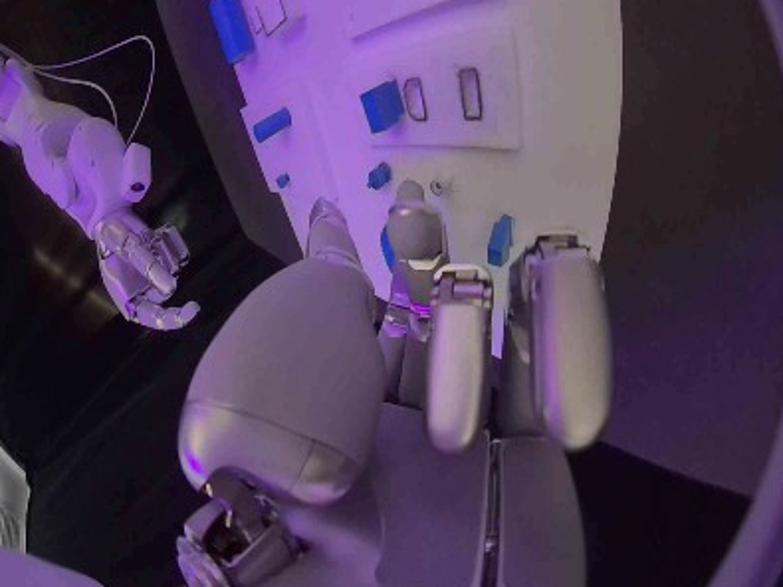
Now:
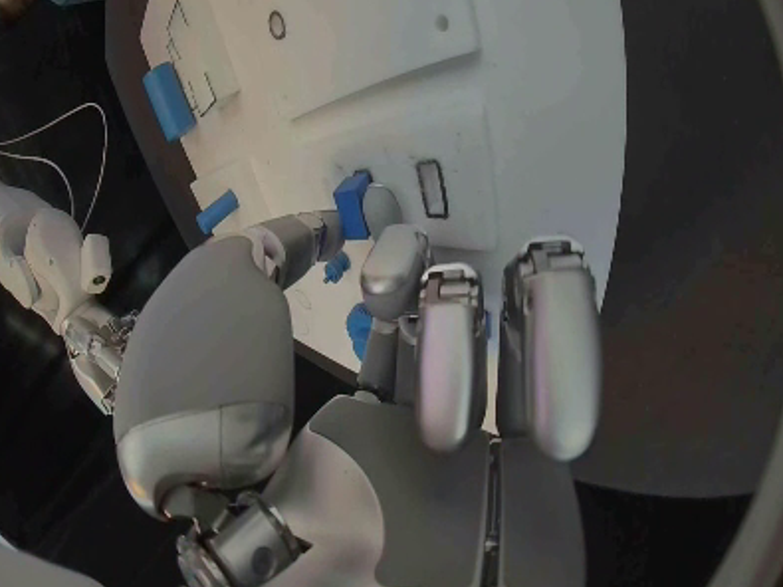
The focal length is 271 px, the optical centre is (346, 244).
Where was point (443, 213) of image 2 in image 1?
[478, 115]
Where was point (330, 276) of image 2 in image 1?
[372, 182]
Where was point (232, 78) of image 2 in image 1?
[301, 3]
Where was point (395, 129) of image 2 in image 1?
[443, 43]
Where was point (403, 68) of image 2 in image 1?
out of view
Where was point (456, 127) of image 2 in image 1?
[492, 42]
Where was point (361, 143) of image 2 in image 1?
[414, 55]
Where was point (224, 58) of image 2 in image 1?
out of view
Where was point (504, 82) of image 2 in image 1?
[529, 11]
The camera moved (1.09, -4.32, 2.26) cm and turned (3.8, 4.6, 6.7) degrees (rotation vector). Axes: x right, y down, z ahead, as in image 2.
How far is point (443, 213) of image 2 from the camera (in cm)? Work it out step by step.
Match in image 1: (478, 115)
Lens distortion: too large to triangulate
Depth by eye ≈ 11.7 cm
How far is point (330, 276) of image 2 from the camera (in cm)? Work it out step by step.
Match in image 1: (372, 182)
Lens distortion: too large to triangulate
Depth by eye ≈ 19.2 cm
